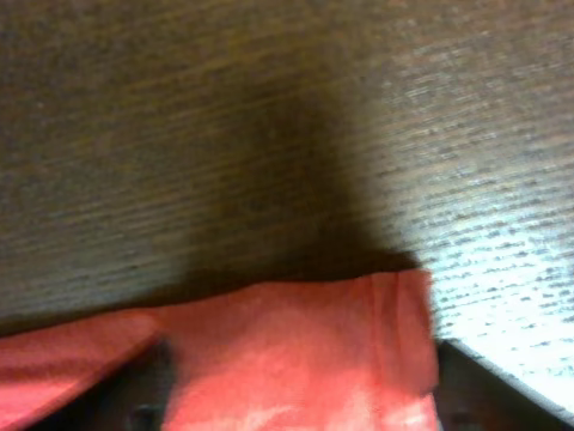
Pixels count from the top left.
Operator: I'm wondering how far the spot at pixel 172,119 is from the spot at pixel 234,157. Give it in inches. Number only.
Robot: 0.6
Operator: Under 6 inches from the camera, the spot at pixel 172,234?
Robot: Yes
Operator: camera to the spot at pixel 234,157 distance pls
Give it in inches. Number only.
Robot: 3.3
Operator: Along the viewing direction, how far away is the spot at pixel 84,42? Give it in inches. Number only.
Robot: 3.1
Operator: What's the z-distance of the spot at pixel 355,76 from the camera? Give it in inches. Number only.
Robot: 3.1
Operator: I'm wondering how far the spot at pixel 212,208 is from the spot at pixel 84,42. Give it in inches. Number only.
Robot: 1.6
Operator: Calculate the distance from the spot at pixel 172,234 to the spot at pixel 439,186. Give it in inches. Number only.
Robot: 2.4
